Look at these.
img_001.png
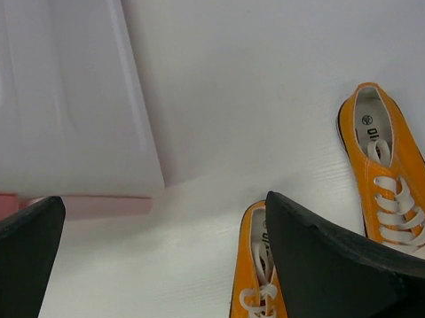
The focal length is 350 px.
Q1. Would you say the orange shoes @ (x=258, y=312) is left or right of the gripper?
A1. Right.

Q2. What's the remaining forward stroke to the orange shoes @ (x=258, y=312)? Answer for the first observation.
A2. 2.9 cm.

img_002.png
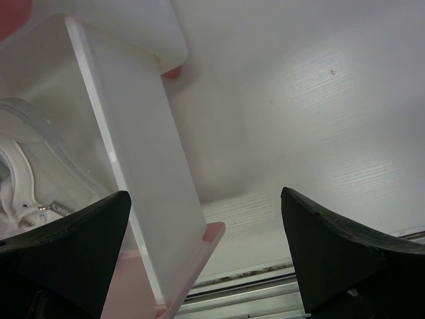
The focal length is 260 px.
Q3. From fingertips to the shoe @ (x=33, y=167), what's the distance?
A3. 23.8 cm.

